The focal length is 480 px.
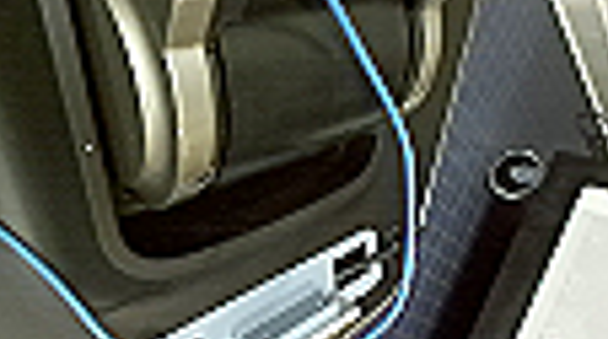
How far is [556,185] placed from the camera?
43.46 inches

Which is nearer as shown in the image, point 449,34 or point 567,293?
point 449,34

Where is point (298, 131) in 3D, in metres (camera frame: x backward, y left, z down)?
(-0.230, 0.003, -0.018)

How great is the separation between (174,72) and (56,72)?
62 millimetres

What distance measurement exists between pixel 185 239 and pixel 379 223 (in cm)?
18.2

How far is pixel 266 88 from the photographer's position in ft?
0.66

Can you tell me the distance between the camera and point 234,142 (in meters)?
0.20

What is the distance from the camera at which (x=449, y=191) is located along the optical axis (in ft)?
3.83

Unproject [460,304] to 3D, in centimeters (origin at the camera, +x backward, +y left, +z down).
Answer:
(-132.0, -43.0, 37.1)

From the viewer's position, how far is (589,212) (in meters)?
1.04

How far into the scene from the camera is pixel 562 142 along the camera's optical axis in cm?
156.2

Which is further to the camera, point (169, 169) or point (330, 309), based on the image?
point (330, 309)

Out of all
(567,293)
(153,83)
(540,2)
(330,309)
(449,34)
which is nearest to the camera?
(153,83)

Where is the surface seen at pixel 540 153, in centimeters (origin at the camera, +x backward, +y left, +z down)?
(-146.8, -72.2, -4.9)

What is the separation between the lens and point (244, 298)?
32.1 centimetres

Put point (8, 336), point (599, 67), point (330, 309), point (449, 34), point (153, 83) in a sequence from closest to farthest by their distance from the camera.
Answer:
1. point (153, 83)
2. point (8, 336)
3. point (330, 309)
4. point (449, 34)
5. point (599, 67)

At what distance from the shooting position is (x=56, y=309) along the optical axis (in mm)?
247

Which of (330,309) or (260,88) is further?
(330,309)

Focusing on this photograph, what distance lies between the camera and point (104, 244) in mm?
231

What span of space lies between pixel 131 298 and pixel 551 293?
3.274ft

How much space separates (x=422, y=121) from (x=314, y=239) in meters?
0.15

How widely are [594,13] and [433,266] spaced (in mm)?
804

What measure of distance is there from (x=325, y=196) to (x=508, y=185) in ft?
3.46
